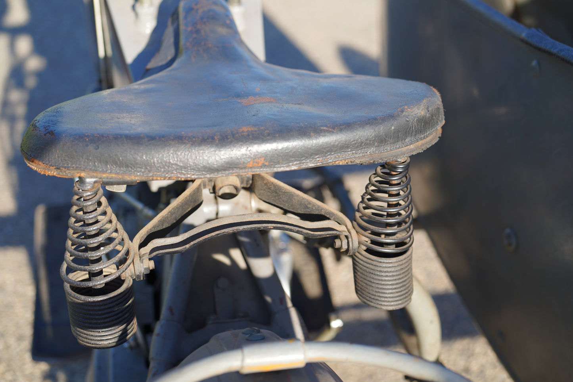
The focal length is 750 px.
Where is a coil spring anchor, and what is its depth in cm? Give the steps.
Location: (97, 271)
Opposite edges: (88, 179), (105, 347)
Span in the image = sqrt((105 - 88)^2 + (347 - 179)^2) = 169 px
Real span: about 13.3 cm
Depth = focal length * real span / span in the image = 750 * 13.3 / 169 = 59.0 cm
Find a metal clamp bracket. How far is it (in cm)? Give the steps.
Location: (263, 189)
Opposite edges: (136, 236), (342, 213)
Span in the image = sqrt((342 - 136)^2 + (236 - 213)^2) = 207 px
Real span: about 17.1 cm
Depth = focal length * real span / span in the image = 750 * 17.1 / 207 = 62.0 cm
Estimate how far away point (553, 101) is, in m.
0.749
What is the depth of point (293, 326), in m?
0.697
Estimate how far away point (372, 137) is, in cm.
55.7
